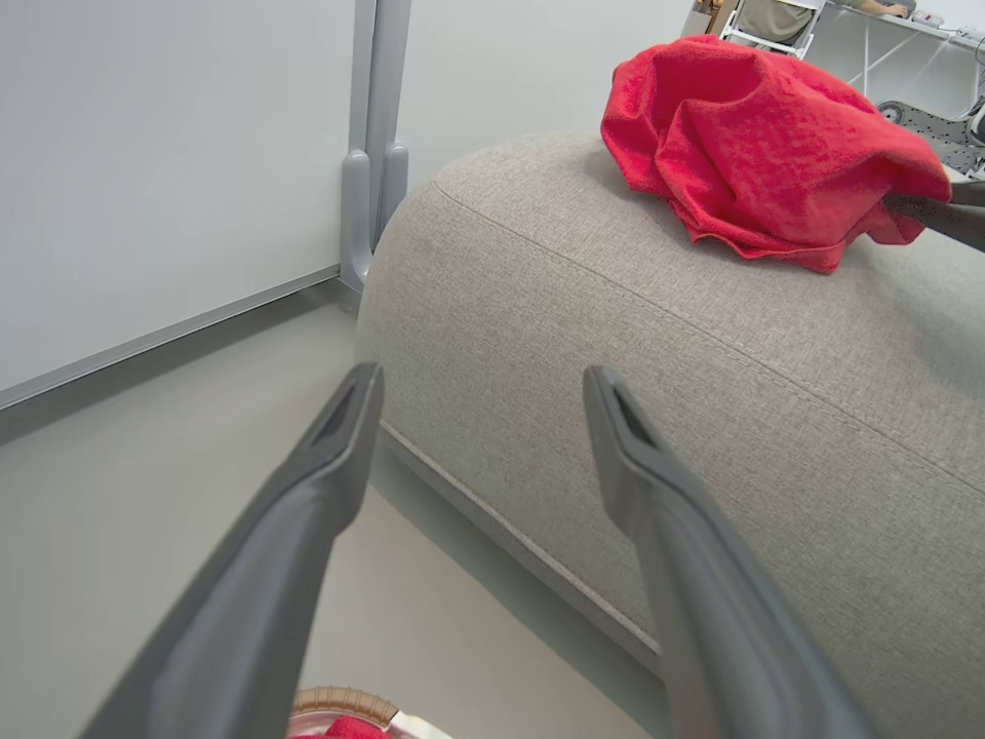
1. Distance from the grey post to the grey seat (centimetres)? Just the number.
55.0
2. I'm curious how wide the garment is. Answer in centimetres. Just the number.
17.5
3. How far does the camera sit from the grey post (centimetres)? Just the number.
65.0
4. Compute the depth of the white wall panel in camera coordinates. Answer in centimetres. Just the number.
40.4
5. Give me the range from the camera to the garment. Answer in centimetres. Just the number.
28.0
